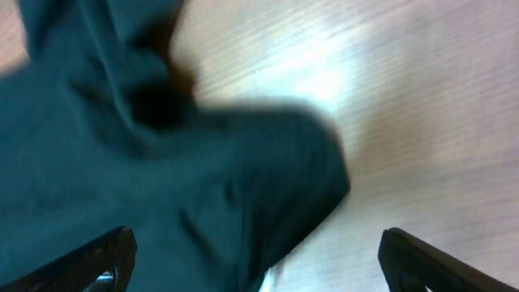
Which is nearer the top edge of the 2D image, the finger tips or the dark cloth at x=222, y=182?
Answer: the dark cloth at x=222, y=182
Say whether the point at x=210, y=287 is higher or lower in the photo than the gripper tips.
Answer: lower
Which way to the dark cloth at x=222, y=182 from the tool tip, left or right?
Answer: left
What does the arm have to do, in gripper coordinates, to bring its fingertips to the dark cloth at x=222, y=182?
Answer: left by 1.0 inches, down by 1.3 inches, forward by 3.5 inches
